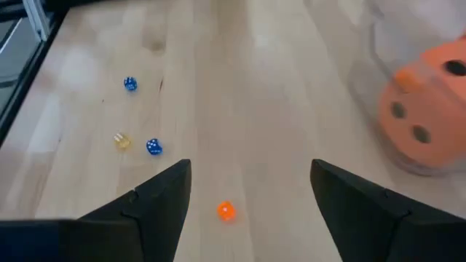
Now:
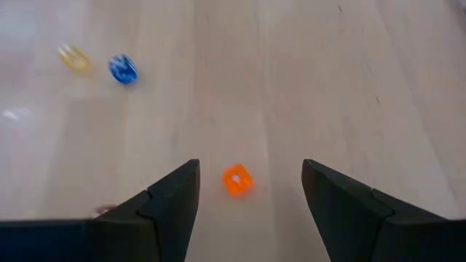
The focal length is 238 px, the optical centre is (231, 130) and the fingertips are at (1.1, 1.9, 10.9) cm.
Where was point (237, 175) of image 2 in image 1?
[226, 207]
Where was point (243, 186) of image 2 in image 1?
[229, 215]
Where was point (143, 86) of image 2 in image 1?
[166, 156]
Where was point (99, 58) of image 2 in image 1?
[138, 140]
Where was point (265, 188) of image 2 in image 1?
[244, 218]
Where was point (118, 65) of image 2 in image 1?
[152, 145]
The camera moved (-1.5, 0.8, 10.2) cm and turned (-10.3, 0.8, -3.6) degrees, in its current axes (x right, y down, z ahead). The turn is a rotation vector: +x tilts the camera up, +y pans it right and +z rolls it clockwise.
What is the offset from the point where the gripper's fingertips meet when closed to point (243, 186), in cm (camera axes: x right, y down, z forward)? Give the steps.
Same point in image 1: (229, 215)
Lens distortion: small
Without the rotation = (229, 215) rotated by (10.3, -0.8, 3.6) degrees = (222, 169)
Disparity in x = 222 − 243 = -21 px
Pixels from centre = 222 − 231 = -9 px
Depth = (focal length × move right − pixels from centre × move ahead) / disparity = (238 × (-1.5) − (-9) × 10.2) / (-21) = (-357 − (-91.8)) / (-21) = -265.2 / (-21) = 12.6 cm
Right of the camera = (x − centre x) × depth / focal length = (243 − 231) × 12.6 / 238 = 0.6 cm
Down from the camera = (y − centre y) × depth / focal length = (186 − 130) × 12.6 / 238 = 3.0 cm
From the fingertips = (right, down, depth) − fingertips = (0.6, 3.0, 12.6) − (1.1, 1.9, 10.9) = (-0.5, 1.1, 1.7) cm
If I closed now, would that point be between the fingertips? maybe
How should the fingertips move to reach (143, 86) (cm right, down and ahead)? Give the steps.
Same point in image 1: (166, 156)
Lens distortion: small
Without the rotation = (166, 156) rotated by (10.3, -0.8, 3.6) degrees = (162, 109)
Disparity in y = 109 − 86 = 23 px
Pixels from centre = 109 − 130 = -21 px
Depth = (focal length × move down − pixels from centre × move ahead) / disparity = (238 × 0.8 − (-21) × 10.2) / 23 = (190.4 − (-214.2)) / 23 = 404.6 / 23 = 17.6 cm
Right of the camera = (x − centre x) × depth / focal length = (143 − 231) × 17.6 / 238 = -6.5 cm
Down from the camera = (y − centre y) × depth / focal length = (86 − 130) × 17.6 / 238 = -3.3 cm
From the fingertips = (right, down, depth) − fingertips = (-6.5, -3.3, 17.6) − (1.1, 1.9, 10.9) = (-7.6, -5.2, 6.7) cm
If I closed now, would that point be between the fingertips? no
